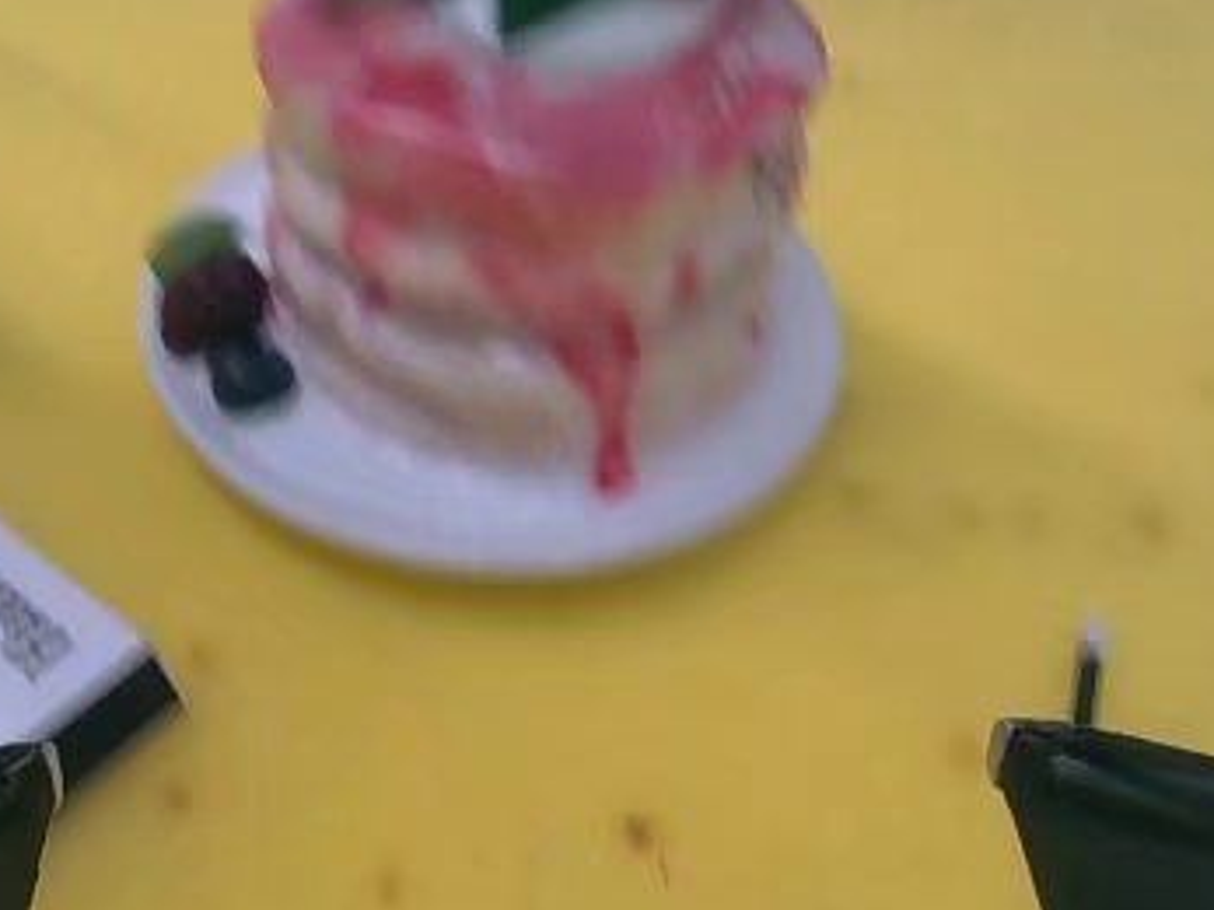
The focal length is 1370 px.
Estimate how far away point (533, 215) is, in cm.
18.5
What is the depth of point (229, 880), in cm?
18.9
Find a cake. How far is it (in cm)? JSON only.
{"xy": [544, 71], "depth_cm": 18.0}
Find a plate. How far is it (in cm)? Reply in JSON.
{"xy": [351, 484], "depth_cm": 21.6}
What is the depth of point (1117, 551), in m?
0.23
